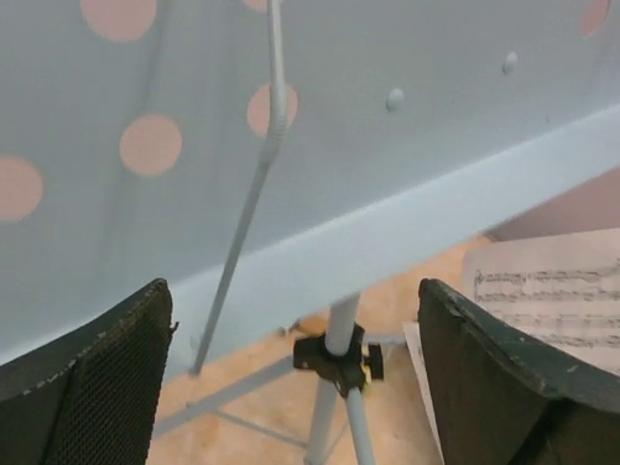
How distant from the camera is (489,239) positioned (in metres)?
0.896

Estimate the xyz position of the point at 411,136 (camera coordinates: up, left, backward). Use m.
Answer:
(0.039, -0.041, -0.220)

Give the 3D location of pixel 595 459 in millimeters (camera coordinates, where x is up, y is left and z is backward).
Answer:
(-26, -33, -62)

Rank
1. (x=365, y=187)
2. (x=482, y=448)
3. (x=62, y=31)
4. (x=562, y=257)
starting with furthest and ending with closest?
(x=562, y=257)
(x=365, y=187)
(x=62, y=31)
(x=482, y=448)

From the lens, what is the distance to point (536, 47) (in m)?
0.235

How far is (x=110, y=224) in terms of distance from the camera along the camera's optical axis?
6.42 inches

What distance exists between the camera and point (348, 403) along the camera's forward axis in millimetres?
412

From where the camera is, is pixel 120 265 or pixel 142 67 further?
pixel 120 265

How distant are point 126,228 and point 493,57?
0.162 m

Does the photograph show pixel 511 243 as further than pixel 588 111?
Yes

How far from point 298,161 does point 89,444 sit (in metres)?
0.125

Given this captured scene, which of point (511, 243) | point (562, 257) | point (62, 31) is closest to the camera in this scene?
point (62, 31)

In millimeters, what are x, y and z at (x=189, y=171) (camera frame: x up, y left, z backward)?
(19, 38, -168)

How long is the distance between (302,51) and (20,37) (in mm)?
81

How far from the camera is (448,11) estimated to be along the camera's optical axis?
196mm

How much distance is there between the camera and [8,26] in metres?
0.123

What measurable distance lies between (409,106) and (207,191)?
8.8 centimetres

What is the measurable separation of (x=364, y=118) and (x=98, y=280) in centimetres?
11.0

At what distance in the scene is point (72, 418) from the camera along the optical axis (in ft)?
0.269

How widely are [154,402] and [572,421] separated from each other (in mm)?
95

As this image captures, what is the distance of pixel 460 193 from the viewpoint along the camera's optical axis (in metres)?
0.235

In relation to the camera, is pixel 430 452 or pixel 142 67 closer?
pixel 142 67

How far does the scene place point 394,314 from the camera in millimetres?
765
